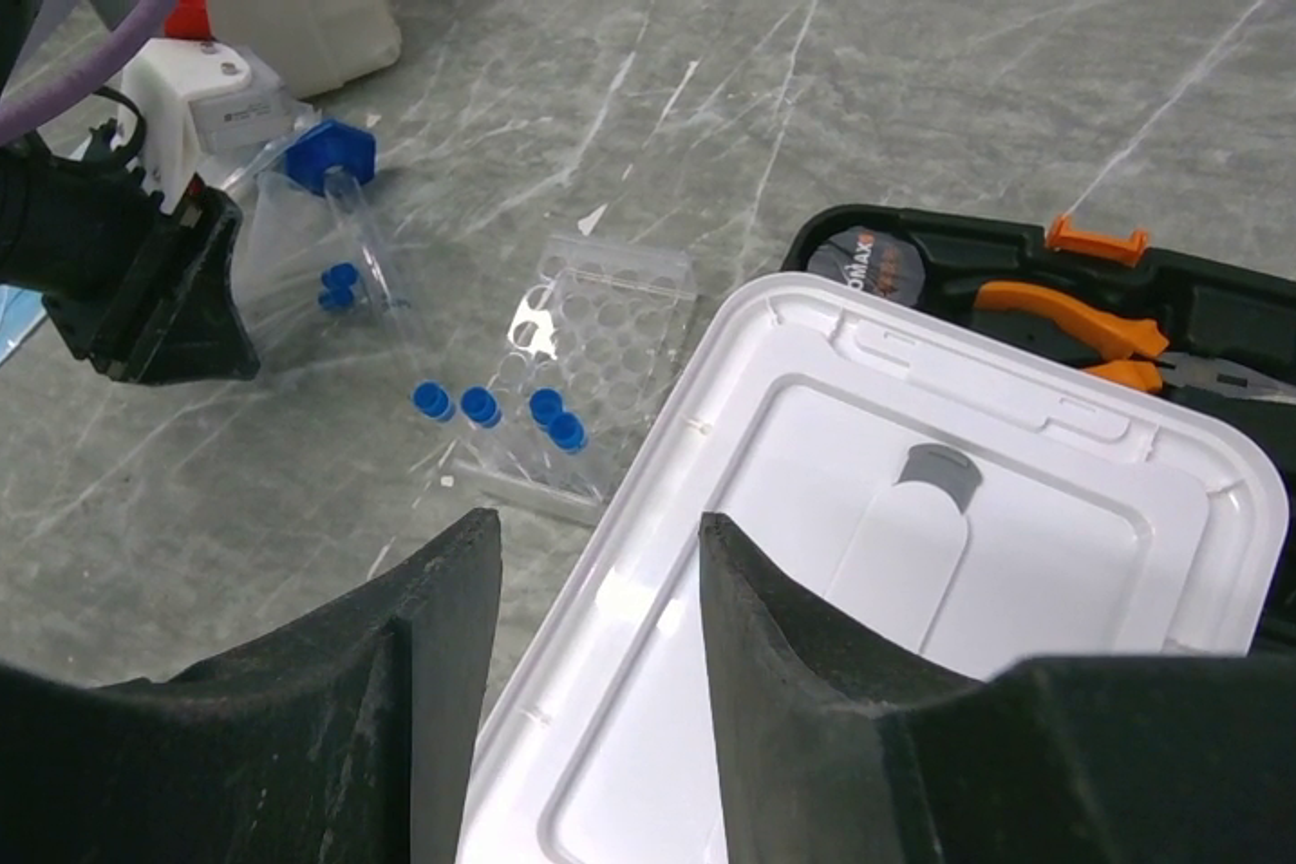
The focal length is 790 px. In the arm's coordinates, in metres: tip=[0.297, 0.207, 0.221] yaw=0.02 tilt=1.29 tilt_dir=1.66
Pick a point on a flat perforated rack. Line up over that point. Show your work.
Flat perforated rack: pixel (606, 335)
Where the gripper would land: (720, 665)
Error right in the picture ≈ -0.052 m
Error up in the picture ≈ 0.166 m
Picture right, in the arm's axes = (cos(yaw), sin(yaw)) = (cos(0.02), sin(0.02)) = (1.000, 0.020)
Picture up, in the arm's axes = (-sin(yaw), cos(yaw)) = (-0.020, 1.000)
Move = error right × picture right + error up × picture up = -0.052 × (1.000, 0.020) + 0.166 × (-0.020, 1.000) = (-0.055, 0.165) m
Goal = tip + move = (0.297, 0.207) + (-0.055, 0.165) = (0.242, 0.372) m
Distance to move = √((-0.055)² + 0.165²) = 0.174 m
Lined up before the move (within 0.02 m)? 0.174 ≥ 0.02, so no
